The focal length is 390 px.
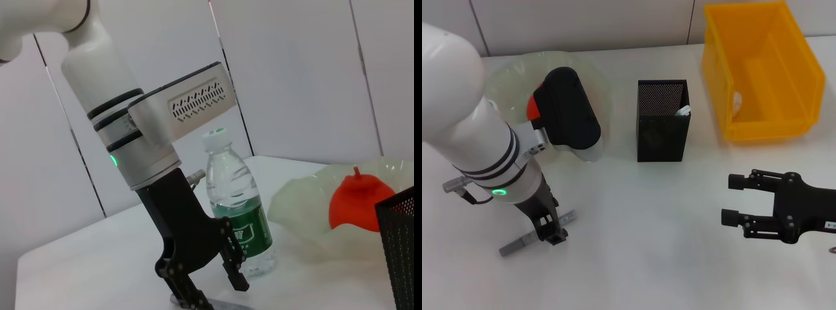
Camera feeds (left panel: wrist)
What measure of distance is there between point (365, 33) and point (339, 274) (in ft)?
1.244

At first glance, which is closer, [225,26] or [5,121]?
[5,121]

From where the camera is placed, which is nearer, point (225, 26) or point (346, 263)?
point (346, 263)

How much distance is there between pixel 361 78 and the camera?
647 millimetres

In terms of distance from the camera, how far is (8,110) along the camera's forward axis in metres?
0.794

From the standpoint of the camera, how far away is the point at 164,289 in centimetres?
50.3

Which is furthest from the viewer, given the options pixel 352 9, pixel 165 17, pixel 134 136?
pixel 165 17

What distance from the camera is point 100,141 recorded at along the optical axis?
2.861 feet

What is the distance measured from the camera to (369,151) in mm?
690

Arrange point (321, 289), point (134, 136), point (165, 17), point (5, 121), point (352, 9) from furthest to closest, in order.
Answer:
point (165, 17) > point (5, 121) > point (352, 9) > point (321, 289) > point (134, 136)

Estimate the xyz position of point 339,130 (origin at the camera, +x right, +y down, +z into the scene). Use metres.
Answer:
(0.239, -0.047, 0.732)

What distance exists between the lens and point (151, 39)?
893 mm

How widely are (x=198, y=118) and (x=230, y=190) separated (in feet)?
0.455

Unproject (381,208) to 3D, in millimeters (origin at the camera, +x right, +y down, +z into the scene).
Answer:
(128, 40, 297)

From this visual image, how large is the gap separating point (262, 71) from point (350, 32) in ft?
0.849

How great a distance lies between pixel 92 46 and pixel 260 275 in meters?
0.311

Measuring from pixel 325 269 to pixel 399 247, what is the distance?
0.155 metres

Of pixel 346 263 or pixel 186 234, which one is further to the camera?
pixel 346 263

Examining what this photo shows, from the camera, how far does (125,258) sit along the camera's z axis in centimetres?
63.6

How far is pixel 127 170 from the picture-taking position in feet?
1.105

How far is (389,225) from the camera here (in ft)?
0.976

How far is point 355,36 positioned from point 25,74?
0.630 m

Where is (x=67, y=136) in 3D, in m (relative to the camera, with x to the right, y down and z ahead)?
(-0.309, -0.042, 0.843)
